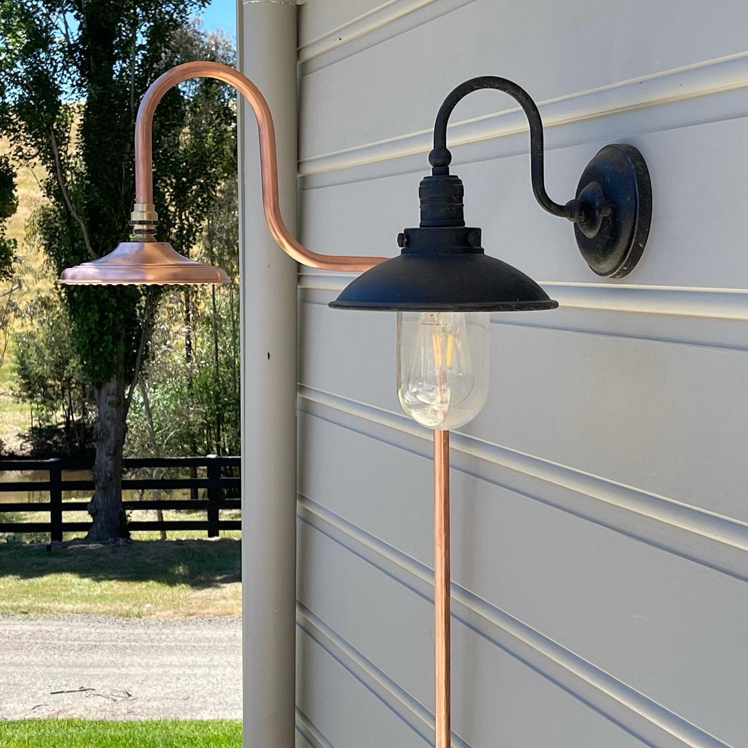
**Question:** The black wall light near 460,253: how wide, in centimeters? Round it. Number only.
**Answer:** 24

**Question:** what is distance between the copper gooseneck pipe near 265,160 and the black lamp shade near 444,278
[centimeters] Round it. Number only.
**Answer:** 52

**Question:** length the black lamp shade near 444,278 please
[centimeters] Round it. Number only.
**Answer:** 20

